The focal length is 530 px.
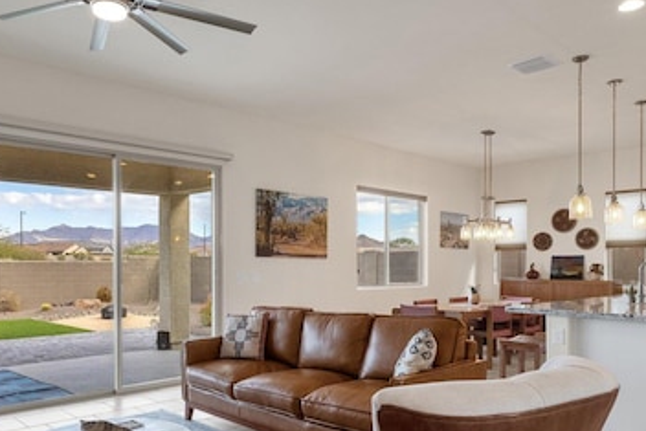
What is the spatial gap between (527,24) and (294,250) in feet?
12.0

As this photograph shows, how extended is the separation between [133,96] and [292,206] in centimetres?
231

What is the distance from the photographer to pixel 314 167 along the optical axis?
7148 mm

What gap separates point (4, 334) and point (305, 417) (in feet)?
9.78

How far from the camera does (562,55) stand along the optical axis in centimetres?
480

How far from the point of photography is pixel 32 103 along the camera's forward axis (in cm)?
472

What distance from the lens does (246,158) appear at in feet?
20.8

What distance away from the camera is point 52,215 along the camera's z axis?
4.92 m

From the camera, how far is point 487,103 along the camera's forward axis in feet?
20.2

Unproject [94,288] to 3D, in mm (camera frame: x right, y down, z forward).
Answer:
(-2265, 732, 5112)

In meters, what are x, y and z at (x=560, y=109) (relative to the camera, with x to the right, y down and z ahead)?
(2.68, -1.18, 6.37)

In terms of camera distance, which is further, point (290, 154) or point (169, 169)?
point (290, 154)

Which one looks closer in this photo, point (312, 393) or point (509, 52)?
point (312, 393)

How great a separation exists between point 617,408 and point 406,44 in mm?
3231

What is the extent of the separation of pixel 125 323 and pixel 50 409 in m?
1.06

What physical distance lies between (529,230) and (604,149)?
170 centimetres

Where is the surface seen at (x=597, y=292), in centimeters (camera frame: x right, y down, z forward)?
(402, 117, 802)

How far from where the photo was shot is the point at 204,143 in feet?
19.5

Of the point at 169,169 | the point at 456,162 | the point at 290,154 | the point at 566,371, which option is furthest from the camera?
the point at 456,162

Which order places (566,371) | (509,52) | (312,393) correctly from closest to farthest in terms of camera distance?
(566,371) < (312,393) < (509,52)

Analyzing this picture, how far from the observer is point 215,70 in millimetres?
5035

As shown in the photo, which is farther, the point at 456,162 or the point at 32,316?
the point at 456,162

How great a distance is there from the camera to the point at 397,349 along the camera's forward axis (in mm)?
3634
